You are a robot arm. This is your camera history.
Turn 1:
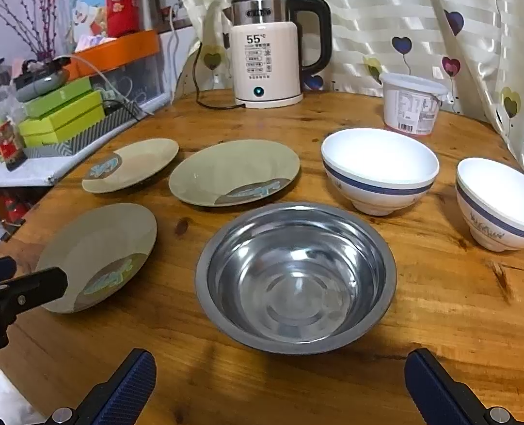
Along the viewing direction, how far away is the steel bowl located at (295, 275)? The camera is 224 millimetres from the steel bowl located at (295, 275).
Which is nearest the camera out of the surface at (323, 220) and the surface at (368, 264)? The surface at (368, 264) is the nearer one.
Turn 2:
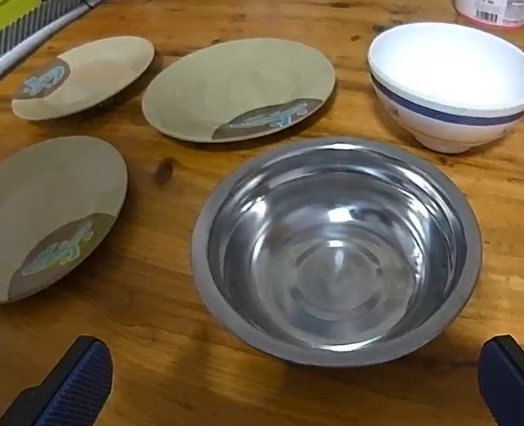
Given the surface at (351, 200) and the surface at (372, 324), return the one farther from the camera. It would be the surface at (351, 200).
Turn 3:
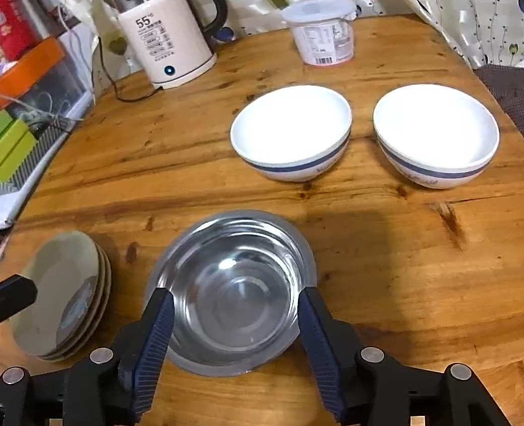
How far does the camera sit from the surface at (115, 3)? Looks like 430 millimetres.
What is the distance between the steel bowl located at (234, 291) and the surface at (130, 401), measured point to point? Close to 188 millimetres.
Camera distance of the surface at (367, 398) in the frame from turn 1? Around 144 millimetres.
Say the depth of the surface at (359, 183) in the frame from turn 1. It's about 232 millimetres away.
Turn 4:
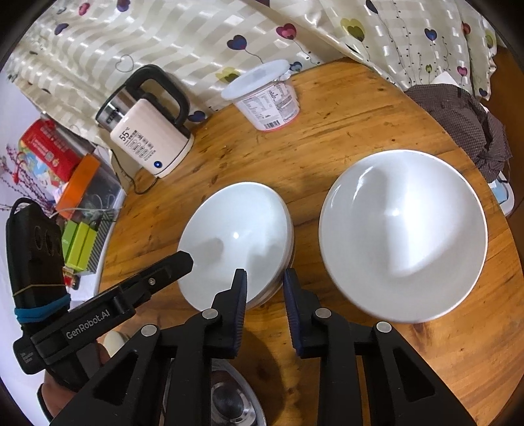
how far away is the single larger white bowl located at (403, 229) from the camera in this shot Somewhere near 123 millimetres.
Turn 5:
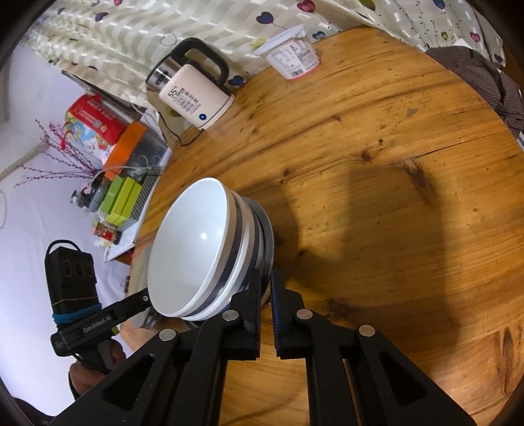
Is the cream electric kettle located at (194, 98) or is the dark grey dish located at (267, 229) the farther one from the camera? Farther: the cream electric kettle
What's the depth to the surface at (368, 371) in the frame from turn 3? The depth is 74 millimetres.
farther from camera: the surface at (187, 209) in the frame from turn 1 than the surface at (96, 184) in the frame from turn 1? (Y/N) N
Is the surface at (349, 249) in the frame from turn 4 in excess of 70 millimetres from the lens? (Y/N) Y
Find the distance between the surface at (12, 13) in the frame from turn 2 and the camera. Its depth is about 562 millimetres.
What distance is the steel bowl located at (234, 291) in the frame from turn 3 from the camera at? Approximately 247 millimetres.
